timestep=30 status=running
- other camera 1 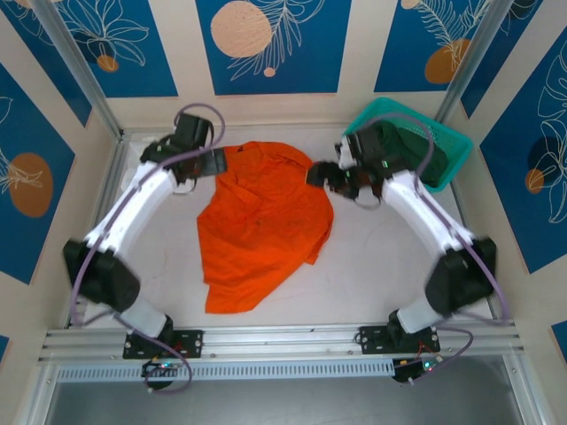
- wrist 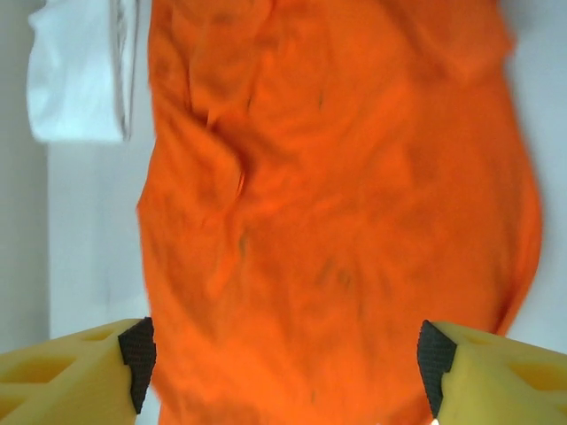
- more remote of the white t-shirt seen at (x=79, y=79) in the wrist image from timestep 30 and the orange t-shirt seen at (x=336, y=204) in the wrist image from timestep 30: white t-shirt
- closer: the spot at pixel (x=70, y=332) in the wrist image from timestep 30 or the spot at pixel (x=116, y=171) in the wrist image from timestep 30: spot at pixel (x=116, y=171) in the wrist image from timestep 30
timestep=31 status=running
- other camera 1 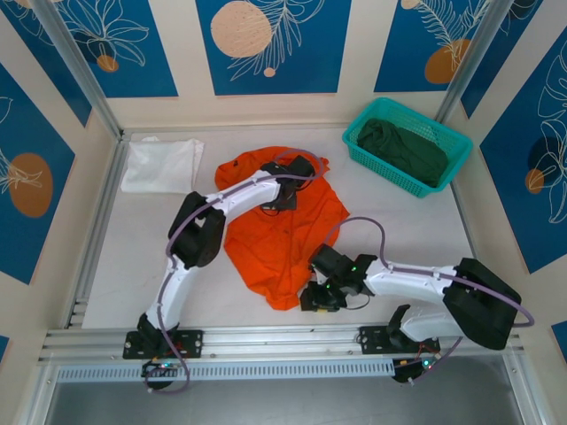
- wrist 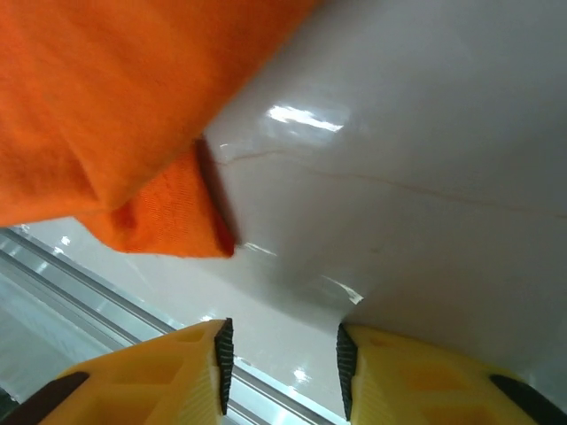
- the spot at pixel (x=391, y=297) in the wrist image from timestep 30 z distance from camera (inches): 10.5
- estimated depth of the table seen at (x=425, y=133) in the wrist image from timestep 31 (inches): 2.2
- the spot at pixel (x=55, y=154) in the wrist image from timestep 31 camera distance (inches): 3.1
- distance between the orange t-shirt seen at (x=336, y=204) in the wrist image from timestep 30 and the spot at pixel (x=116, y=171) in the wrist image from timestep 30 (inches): 13.5
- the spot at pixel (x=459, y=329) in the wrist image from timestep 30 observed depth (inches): 3.3
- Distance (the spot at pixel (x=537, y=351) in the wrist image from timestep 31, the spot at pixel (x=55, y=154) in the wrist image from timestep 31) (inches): 4.3
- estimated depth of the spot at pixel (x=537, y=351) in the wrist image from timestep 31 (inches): 2.5
